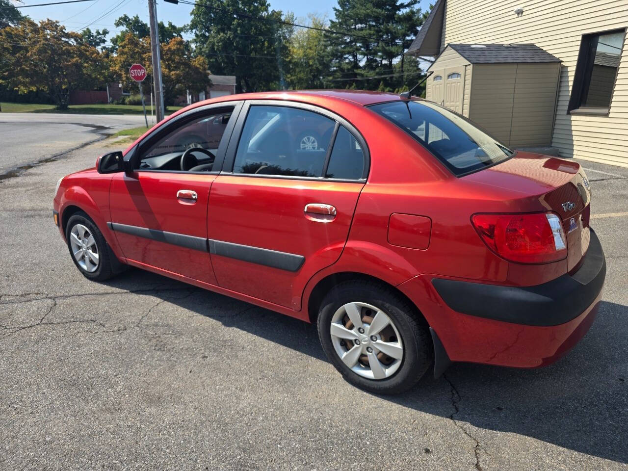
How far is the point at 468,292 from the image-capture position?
229 cm

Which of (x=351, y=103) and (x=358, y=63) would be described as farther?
(x=358, y=63)

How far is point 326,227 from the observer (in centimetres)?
270

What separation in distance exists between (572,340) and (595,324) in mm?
1324

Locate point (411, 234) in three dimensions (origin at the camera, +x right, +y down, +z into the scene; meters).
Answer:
(0.50, -0.01, 2.39)

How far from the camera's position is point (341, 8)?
53.2 m

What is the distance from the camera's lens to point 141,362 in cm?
315

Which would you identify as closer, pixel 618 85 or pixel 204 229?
pixel 204 229

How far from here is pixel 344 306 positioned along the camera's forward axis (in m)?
2.74

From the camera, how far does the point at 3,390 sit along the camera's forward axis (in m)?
2.86

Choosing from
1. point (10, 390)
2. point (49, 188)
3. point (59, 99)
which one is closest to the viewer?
point (10, 390)

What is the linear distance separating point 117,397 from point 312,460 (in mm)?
1270

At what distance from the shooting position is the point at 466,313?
2.32 m

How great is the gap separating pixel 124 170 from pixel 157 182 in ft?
1.40

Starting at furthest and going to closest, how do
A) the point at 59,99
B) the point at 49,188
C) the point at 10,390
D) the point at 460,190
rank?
the point at 59,99 > the point at 49,188 > the point at 10,390 > the point at 460,190

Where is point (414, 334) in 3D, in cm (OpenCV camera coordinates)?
(54, 52, 251)

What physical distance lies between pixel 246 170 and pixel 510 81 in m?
10.7

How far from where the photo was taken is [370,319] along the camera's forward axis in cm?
268

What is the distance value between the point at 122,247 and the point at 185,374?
1594mm

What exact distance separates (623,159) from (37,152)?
1567cm

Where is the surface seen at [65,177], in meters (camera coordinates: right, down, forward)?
(-2.43, -0.56, 4.61)

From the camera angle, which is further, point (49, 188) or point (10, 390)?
point (49, 188)

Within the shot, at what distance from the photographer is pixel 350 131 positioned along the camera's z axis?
276cm
